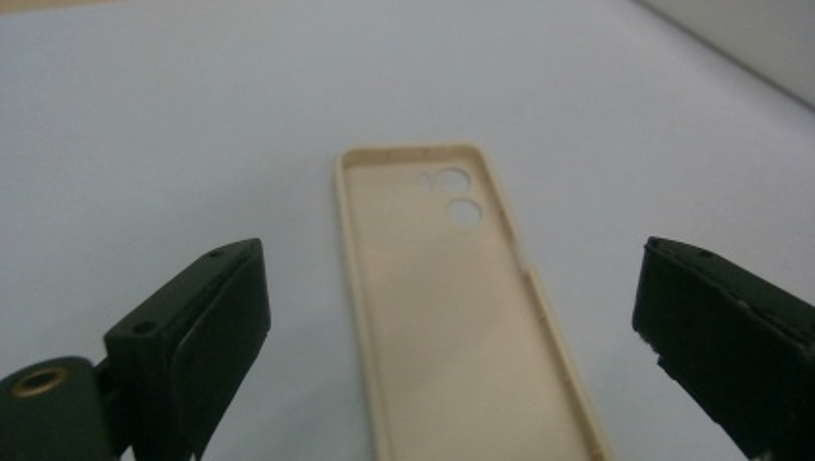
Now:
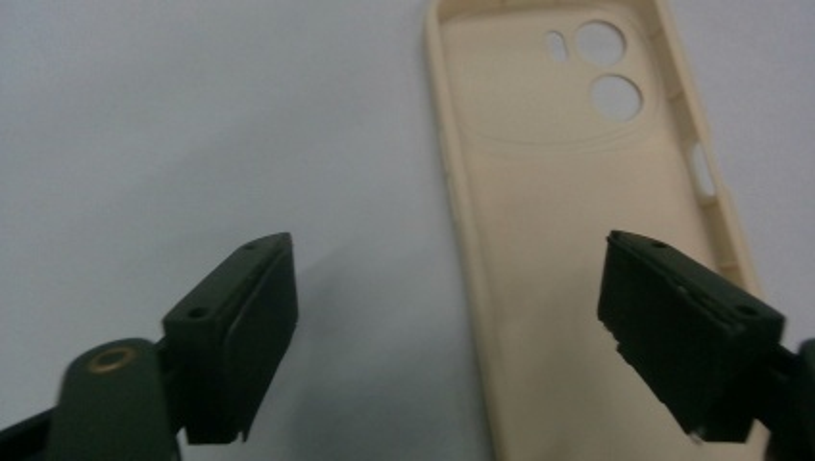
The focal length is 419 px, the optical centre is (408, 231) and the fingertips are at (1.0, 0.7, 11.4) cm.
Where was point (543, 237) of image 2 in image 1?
[414, 300]
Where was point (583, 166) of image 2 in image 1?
[442, 254]
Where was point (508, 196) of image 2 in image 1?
[388, 273]
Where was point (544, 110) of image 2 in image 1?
[416, 220]
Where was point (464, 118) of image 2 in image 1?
[358, 224]
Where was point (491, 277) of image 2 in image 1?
[375, 328]
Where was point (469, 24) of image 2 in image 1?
[365, 169]
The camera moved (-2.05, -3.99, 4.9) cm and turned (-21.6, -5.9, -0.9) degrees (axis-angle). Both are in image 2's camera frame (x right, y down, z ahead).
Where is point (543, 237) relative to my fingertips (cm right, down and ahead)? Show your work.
In image 1: (414, 300)
Lens distortion: small
Without the rotation = (414, 300) rotated by (21.6, 5.9, 0.9) degrees = (458, 140)
Disparity in y = 140 - 237 = -97 px
Pixels from centre = 140 - 231 = -91 px
Depth = (focal length * move down - pixels from centre * move ahead) / disparity = (419 * (-3.99) - (-91) * 4.9) / (-97) = (-1671.81 - (-445.9)) / (-97) = -1225.91 / (-97) = 12.6 cm
Right of the camera = (x - centre x) * depth / focal length = (543 - 408) * 12.6 / 419 = 4.1 cm
Down from the camera = (y - centre y) * depth / focal length = (237 - 231) * 12.6 / 419 = 0.2 cm
Offset = (right, down, depth) - fingertips = (4.1, 0.2, 12.6) - (1.0, 0.7, 11.4) = (3.1, -0.5, 1.2) cm
If I closed now, would that point be between the fingertips? maybe
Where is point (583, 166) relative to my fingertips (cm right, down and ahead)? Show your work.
In image 1: (442, 254)
Lens distortion: small
Without the rotation = (442, 254) rotated by (21.6, 5.9, 0.9) degrees = (490, 91)
Disparity in x = 490 - 583 = -93 px
Pixels from centre = 490 - 408 = 82 px
Depth = (focal length * move right - pixels from centre * move ahead) / disparity = (419 * (-2.05) - 82 * 4.9) / (-93) = (-858.95 - 401.8) / (-93) = -1260.75 / (-93) = 13.6 cm
Right of the camera = (x - centre x) * depth / focal length = (583 - 408) * 13.6 / 419 = 5.7 cm
Down from the camera = (y - centre y) * depth / focal length = (166 - 231) * 13.6 / 419 = -2.1 cm
Offset = (right, down, depth) - fingertips = (5.7, -2.1, 13.6) - (1.0, 0.7, 11.4) = (4.7, -2.8, 2.2) cm
If I closed now, would that point be between the fingertips? no
